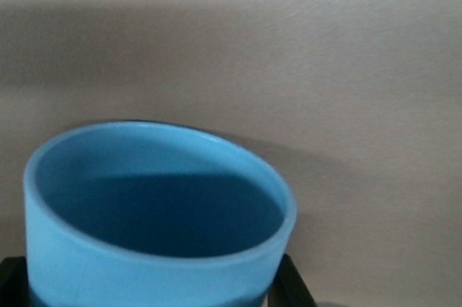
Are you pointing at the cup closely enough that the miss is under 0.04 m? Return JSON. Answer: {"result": true}
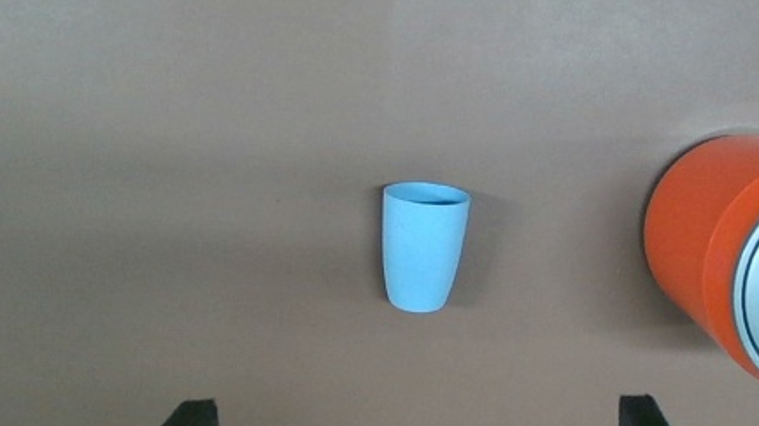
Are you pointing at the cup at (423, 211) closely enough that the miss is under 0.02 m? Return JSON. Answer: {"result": false}
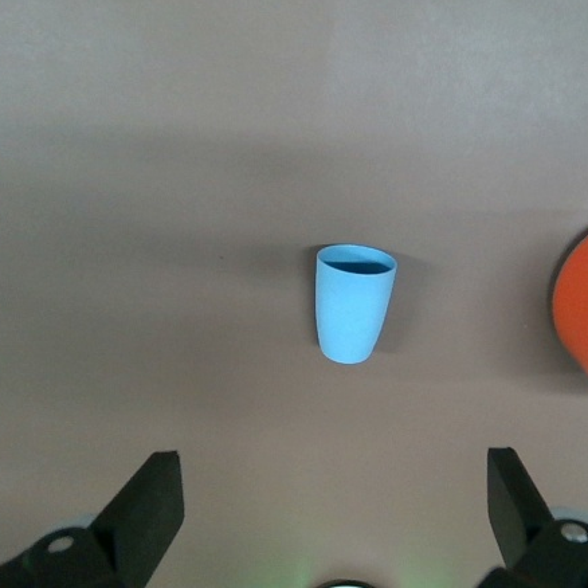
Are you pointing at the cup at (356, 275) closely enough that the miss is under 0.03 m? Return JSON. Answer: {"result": true}
